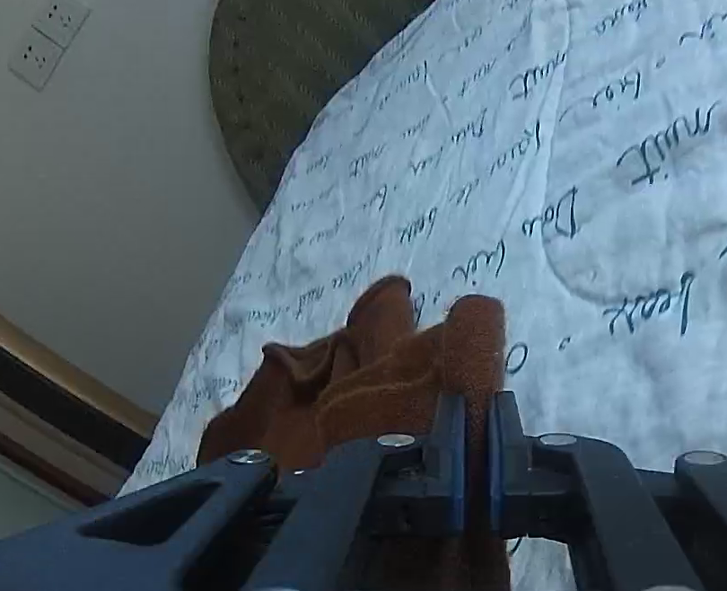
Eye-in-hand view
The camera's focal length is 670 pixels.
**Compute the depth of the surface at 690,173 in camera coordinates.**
~7.7 inches.

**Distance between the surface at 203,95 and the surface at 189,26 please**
~5.0 inches.

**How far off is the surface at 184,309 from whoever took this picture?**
~48.9 inches.

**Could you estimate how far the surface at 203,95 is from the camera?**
~44.5 inches.

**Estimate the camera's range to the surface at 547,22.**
~14.7 inches.

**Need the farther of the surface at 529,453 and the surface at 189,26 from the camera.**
The surface at 189,26.

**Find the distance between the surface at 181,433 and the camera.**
~21.7 inches.

